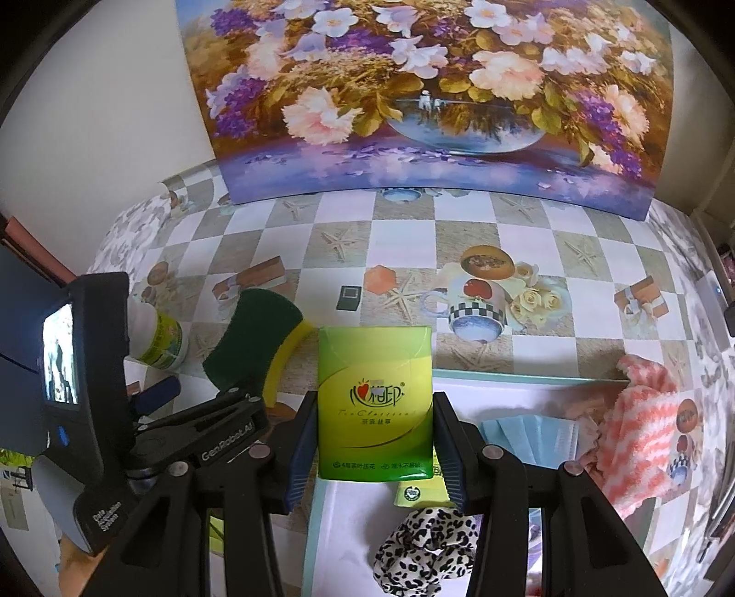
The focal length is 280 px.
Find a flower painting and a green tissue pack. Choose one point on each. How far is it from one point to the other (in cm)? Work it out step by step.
Flower painting: pixel (465, 113), depth ~ 21.8 cm
Green tissue pack: pixel (373, 372), depth ~ 10.7 cm
Offset in the image plane ~ 25.2 cm
Depth offset = 21.8 - 10.7 = 11.1 cm
Straight-line distance = sqrt(offset in the image plane**2 + depth offset**2) = sqrt(25.2**2 + 11.1**2) = 27.5 cm
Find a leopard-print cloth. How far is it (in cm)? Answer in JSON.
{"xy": [432, 546], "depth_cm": 13.6}
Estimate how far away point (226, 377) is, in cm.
21.4
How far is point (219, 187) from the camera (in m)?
0.363
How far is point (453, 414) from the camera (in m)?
0.095
